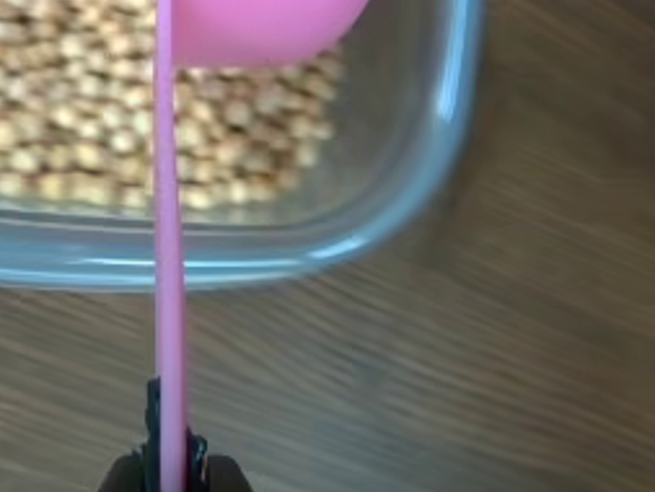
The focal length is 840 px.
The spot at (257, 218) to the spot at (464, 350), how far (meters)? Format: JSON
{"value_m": 0.106}
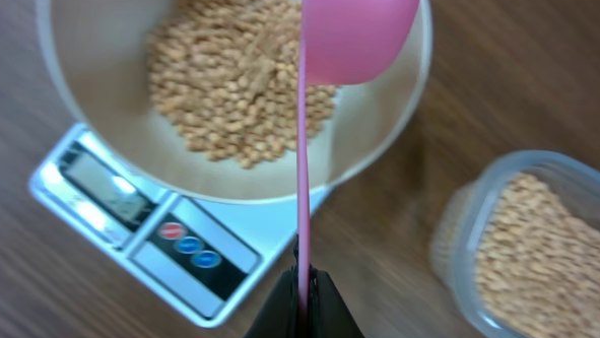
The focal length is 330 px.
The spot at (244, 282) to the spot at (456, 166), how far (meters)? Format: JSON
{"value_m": 0.185}
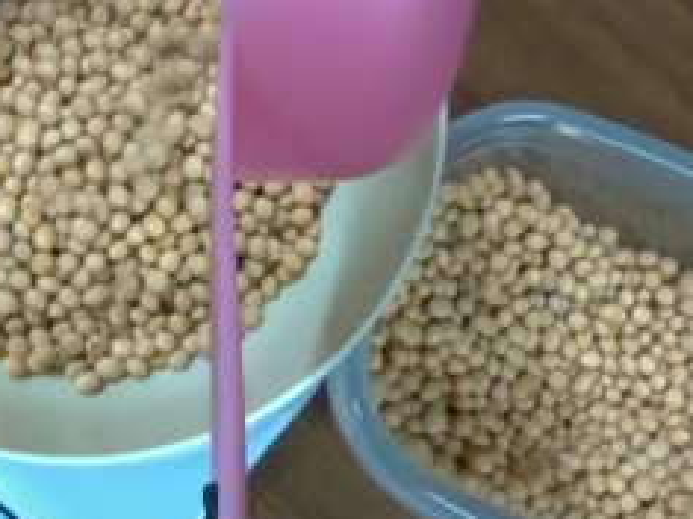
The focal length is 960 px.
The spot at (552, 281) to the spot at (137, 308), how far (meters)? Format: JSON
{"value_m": 0.126}
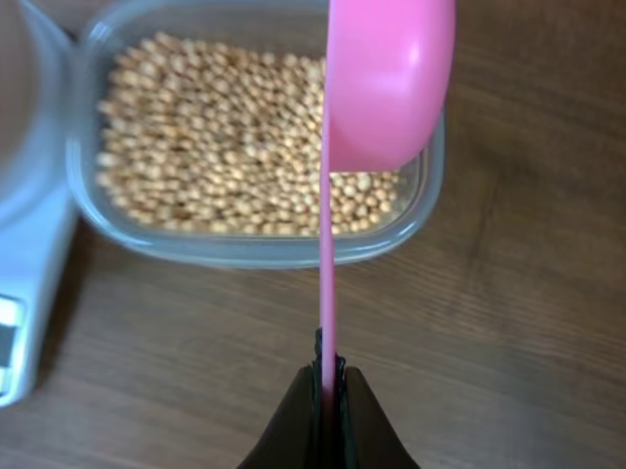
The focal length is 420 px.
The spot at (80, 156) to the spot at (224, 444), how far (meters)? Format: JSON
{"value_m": 0.172}
